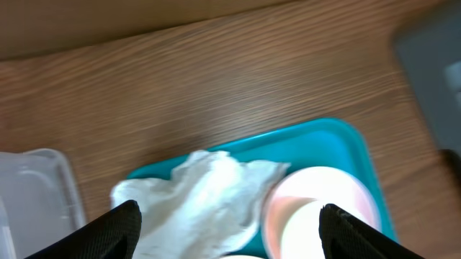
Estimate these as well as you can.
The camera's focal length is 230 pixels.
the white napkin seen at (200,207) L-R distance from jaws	Left by 3.3 centimetres
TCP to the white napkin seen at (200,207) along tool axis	11.8 centimetres
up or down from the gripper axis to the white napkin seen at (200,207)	Down
